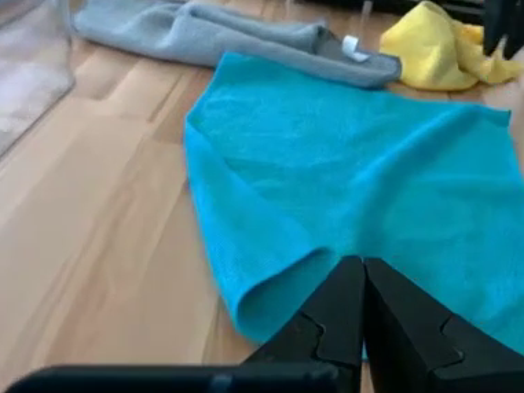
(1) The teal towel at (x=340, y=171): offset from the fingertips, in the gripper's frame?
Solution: left 0.3 cm, down 4.0 cm, forward 23.7 cm
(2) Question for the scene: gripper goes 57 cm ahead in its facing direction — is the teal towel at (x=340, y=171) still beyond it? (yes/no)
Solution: no
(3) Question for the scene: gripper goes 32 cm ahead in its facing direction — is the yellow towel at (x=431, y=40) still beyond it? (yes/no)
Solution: yes
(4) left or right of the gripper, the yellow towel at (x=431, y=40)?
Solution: right
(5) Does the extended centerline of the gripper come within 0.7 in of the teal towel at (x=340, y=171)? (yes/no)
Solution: no
